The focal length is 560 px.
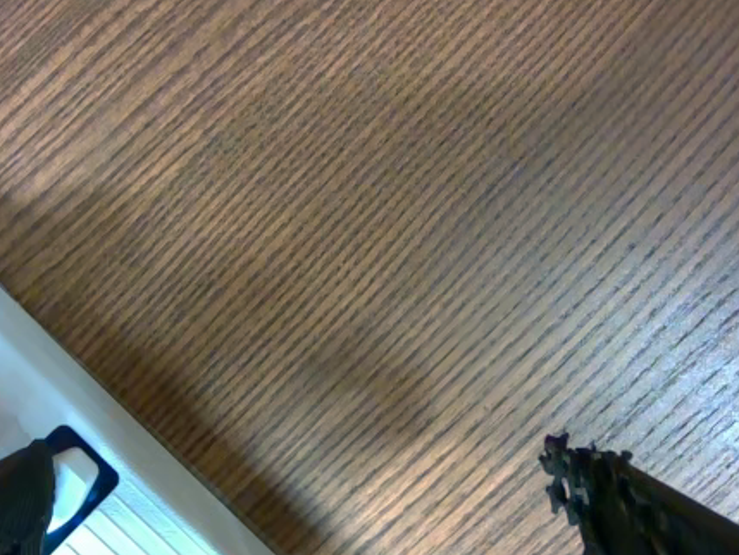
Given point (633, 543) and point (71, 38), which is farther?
point (71, 38)

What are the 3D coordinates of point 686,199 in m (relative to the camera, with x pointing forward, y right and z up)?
(0.130, 0.070, 0.017)

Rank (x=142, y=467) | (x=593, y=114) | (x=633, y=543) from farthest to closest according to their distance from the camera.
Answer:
(x=593, y=114)
(x=142, y=467)
(x=633, y=543)

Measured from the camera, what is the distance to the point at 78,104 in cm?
11.2

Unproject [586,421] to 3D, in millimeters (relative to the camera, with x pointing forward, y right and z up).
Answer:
(131, 48, -32)

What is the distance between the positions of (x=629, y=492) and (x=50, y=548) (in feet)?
0.317

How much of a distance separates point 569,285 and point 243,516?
0.089m

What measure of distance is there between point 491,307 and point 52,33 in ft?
0.363

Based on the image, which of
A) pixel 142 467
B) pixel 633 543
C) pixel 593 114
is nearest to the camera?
pixel 633 543

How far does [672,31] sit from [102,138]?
125 millimetres

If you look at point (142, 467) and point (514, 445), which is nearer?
point (142, 467)

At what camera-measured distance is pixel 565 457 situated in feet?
0.426

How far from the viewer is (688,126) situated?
0.129 metres

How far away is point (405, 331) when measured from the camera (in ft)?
0.407

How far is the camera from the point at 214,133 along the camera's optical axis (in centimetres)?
11.6

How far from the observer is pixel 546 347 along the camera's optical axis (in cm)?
12.9

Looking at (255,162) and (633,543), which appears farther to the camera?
(255,162)

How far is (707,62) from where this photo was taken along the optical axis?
5.05 inches

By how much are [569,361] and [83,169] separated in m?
0.114

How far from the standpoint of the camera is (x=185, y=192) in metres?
0.116

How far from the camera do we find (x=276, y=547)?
0.406 feet

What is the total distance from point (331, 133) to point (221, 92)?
0.082 ft

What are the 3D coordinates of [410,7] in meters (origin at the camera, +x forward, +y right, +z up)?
(0.119, 0.009, 0.057)
